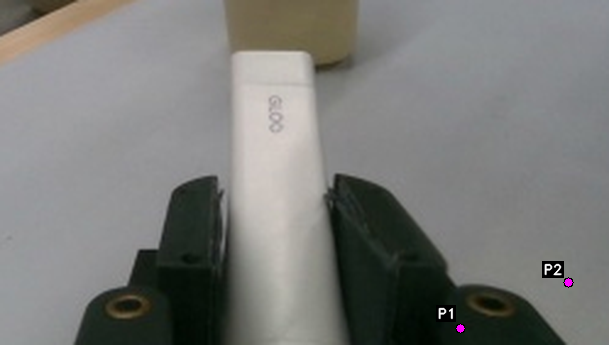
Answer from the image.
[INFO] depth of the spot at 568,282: 9.0 in
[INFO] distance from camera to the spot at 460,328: 2.7 in
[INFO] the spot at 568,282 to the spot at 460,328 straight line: 7.2 in
